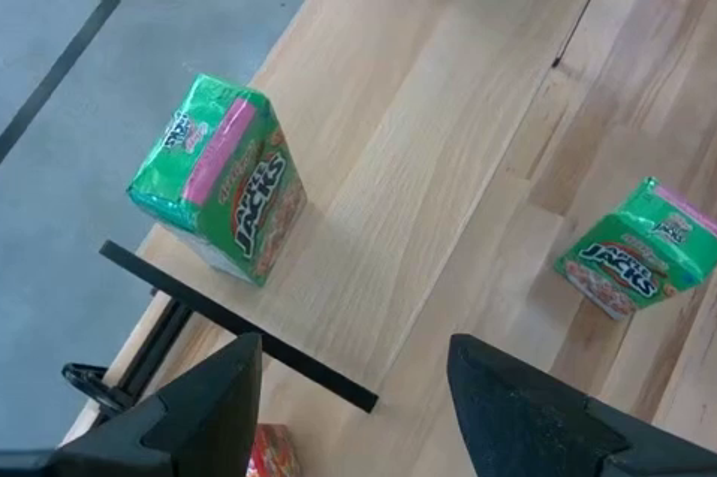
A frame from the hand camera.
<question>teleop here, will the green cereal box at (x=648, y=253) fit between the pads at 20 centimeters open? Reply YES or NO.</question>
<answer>YES</answer>
